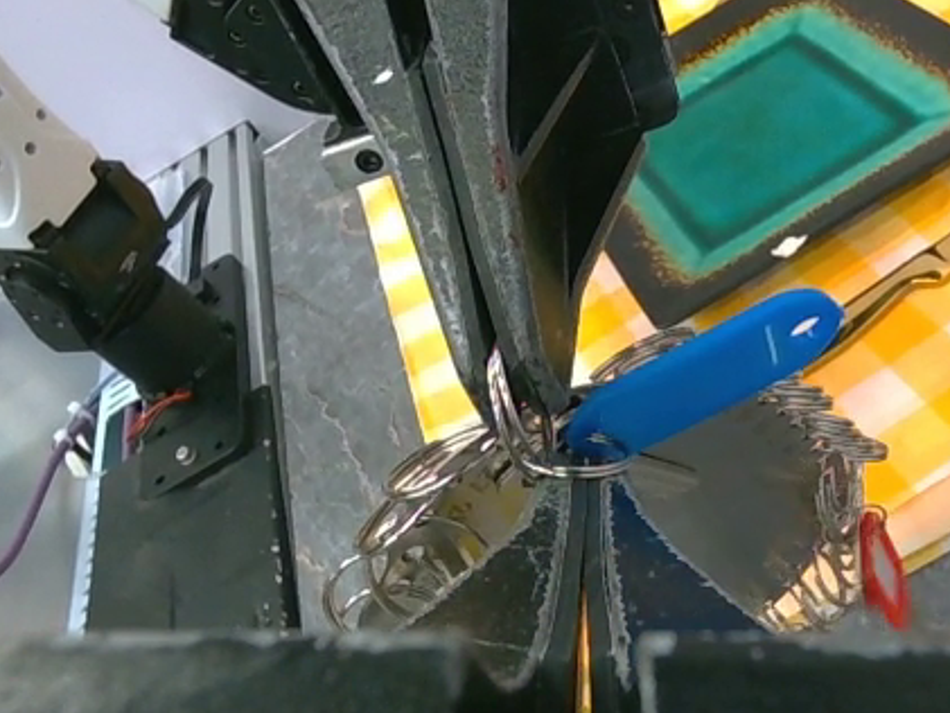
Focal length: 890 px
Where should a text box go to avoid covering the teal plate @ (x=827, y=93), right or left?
left
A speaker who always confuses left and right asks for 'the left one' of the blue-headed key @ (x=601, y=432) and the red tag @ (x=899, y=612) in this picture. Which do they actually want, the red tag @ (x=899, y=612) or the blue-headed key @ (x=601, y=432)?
the red tag
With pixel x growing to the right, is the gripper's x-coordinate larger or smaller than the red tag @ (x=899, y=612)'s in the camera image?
smaller
